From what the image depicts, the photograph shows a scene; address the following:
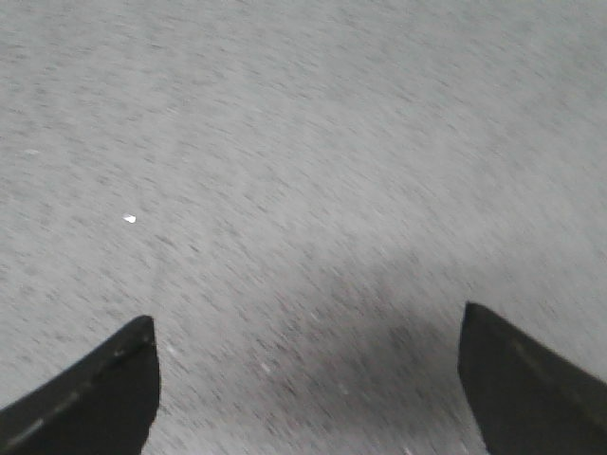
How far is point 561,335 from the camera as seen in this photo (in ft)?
0.94

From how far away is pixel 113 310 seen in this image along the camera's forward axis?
27.6 cm

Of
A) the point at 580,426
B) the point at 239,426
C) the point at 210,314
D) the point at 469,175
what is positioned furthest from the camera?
the point at 469,175

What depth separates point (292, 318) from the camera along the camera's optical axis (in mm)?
280

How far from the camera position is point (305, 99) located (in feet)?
1.13

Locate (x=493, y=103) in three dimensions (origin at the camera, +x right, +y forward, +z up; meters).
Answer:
(0.146, 0.354, 0.085)

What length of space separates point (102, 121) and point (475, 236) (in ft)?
0.87

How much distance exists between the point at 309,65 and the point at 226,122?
0.08 metres

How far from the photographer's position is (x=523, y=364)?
0.280ft

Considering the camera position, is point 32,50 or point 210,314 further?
point 32,50

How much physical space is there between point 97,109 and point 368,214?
0.20 metres

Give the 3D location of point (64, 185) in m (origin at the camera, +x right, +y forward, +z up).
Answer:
(-0.154, 0.306, 0.020)

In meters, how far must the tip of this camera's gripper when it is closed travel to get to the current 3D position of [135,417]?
0.04

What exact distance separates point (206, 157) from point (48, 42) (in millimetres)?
156

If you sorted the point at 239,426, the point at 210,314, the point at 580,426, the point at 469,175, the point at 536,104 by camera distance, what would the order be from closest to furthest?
1. the point at 580,426
2. the point at 239,426
3. the point at 210,314
4. the point at 469,175
5. the point at 536,104

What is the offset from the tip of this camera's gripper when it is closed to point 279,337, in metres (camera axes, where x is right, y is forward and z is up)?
(-0.015, 0.159, -0.040)

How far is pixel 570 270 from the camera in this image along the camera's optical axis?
0.30 meters

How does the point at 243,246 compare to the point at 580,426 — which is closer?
the point at 580,426

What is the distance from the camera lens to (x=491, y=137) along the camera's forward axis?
34.2cm

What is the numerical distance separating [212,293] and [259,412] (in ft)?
0.24

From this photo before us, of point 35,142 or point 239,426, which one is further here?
point 35,142

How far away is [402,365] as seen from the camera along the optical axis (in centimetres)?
27.3

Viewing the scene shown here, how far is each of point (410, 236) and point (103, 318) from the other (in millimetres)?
195

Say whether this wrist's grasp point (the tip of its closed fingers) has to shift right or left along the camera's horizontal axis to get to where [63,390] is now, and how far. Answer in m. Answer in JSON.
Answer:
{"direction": "left", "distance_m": 0.044}

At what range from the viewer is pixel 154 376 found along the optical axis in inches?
4.24

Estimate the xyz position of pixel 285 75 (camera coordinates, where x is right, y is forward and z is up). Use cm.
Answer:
(-1.1, 35.3, 10.7)

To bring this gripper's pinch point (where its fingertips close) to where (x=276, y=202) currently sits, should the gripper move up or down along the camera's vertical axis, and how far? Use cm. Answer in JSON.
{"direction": "up", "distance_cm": 4.1}
